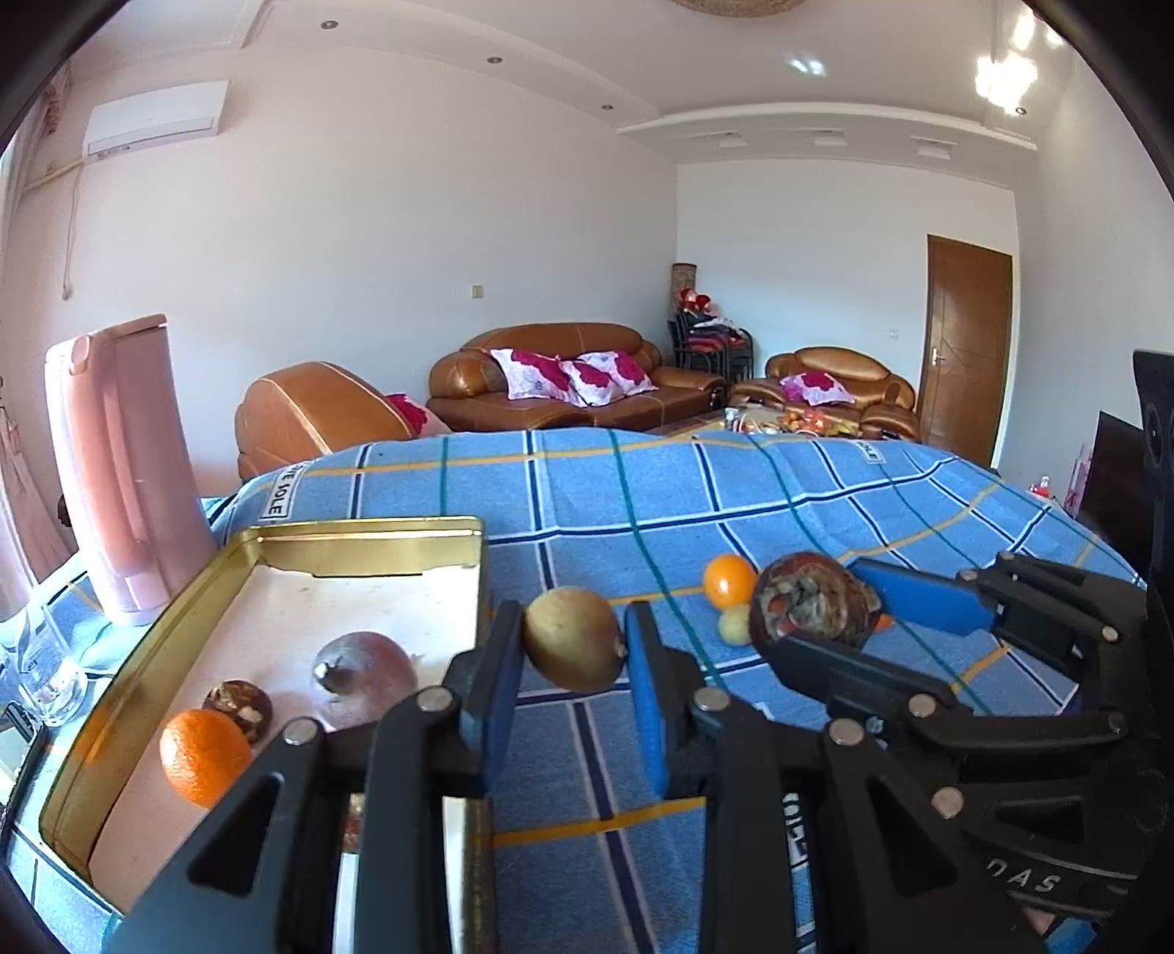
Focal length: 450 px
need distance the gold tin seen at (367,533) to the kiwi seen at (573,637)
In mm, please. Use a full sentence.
The direct distance between the gold tin seen at (367,533) and the kiwi seen at (573,637) works out to 241mm.
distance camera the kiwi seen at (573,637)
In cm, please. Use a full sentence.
The depth of the kiwi seen at (573,637) is 11cm.
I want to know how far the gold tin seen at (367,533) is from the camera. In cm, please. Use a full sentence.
The distance from the camera to the gold tin seen at (367,533) is 30cm.
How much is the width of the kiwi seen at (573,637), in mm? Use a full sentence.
Width-wise, the kiwi seen at (573,637) comes in at 24mm.
